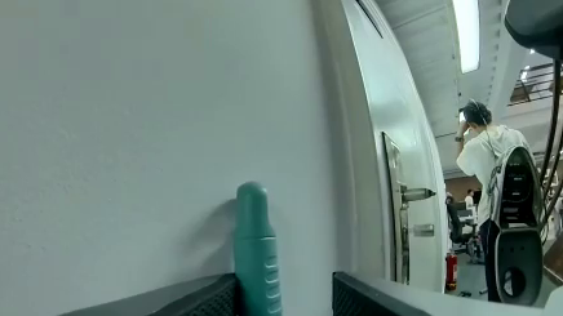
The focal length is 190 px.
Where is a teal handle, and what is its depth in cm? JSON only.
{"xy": [256, 245], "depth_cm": 9.0}
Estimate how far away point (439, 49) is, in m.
1.596
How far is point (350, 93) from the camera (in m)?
0.228
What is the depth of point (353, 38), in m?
0.238
